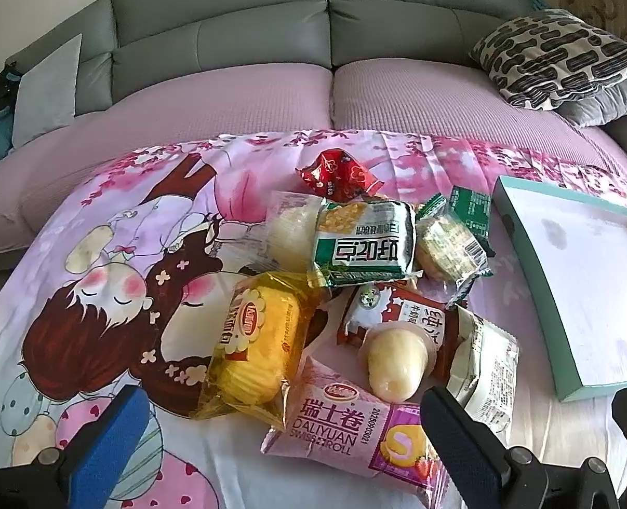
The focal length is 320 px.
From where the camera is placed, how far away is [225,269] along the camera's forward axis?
0.261m

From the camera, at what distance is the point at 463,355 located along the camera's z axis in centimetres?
16.7

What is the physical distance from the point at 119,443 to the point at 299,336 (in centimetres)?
12.7

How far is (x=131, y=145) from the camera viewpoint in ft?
1.708

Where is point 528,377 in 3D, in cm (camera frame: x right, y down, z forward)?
(15.7, 8.1, 17.8)

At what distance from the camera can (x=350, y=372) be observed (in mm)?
196

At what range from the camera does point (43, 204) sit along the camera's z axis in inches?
21.58

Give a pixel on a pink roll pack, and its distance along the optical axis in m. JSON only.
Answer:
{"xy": [352, 433], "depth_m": 0.139}

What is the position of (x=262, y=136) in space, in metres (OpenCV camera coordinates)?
(-0.070, -0.174, 0.439)

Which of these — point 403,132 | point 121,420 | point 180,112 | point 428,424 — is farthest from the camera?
point 180,112

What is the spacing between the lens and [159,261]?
26.8 centimetres

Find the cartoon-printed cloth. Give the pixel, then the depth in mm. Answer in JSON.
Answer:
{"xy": [77, 273], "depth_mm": 262}

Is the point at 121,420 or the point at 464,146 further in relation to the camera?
the point at 464,146

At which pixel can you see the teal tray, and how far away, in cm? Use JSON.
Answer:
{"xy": [538, 302], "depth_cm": 21.1}

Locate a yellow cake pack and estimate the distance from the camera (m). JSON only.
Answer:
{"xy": [259, 348], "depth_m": 0.165}

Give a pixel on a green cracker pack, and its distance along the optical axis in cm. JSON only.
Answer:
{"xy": [362, 241], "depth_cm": 20.3}

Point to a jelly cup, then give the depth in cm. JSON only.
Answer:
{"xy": [394, 359], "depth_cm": 16.5}

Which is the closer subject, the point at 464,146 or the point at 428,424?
the point at 428,424

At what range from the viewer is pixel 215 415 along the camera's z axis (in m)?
0.176

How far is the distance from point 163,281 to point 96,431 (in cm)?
20.6

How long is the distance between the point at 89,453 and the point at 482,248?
28.2 centimetres

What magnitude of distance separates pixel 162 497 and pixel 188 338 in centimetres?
11.9

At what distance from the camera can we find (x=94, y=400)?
17.6 centimetres
